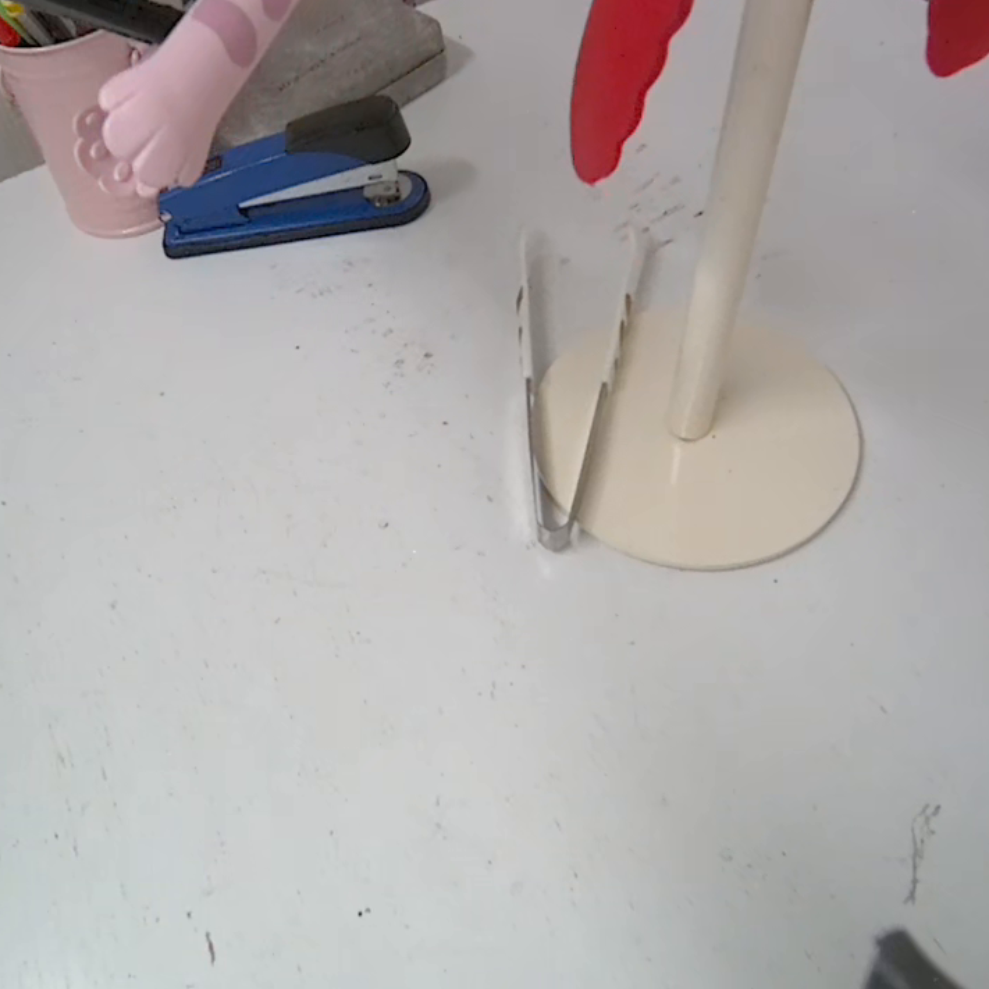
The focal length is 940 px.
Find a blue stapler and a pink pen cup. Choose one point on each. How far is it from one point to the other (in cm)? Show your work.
Blue stapler: at (299, 184), depth ≈ 53.0 cm
Pink pen cup: at (49, 79), depth ≈ 49.4 cm
Offset across the image ≈ 13.6 cm
Depth offset = 53.0 - 49.4 = 3.6 cm
Total distance = sqrt(offset across the image^2 + depth offset^2) = sqrt(13.6^2 + 3.6^2) = 14.1 cm
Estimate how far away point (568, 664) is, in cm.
36.8
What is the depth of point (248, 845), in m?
0.34
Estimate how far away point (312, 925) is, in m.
0.33
